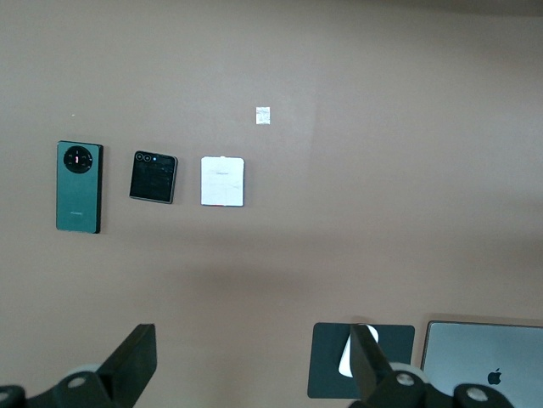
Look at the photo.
**Question:** If the picture were mirrored vertically, on which side of the black phone at column 154, row 178 would the small white tag at column 264, row 115 show up, right or left? Return JSON.
**Answer:** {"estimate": "right"}

**Question:** Which arrow key, left or right, moves a cursor on this image from the black phone at column 154, row 178 toward the small white tag at column 264, row 115? Return JSON.
**Answer:** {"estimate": "right"}

**Question:** Suppose a gust pushed the green phone at column 79, row 188 leftward in the camera's view. Would that bring it nearer to the lilac phone at column 223, row 181 side to side? Return JSON.
**Answer:** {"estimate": "no"}

**Question:** Cutting the photo along a vertical line between the lilac phone at column 223, row 181 and the green phone at column 79, row 188, which half, right or left, would the lilac phone at column 223, row 181 end up in? Return JSON.
**Answer:** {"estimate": "right"}

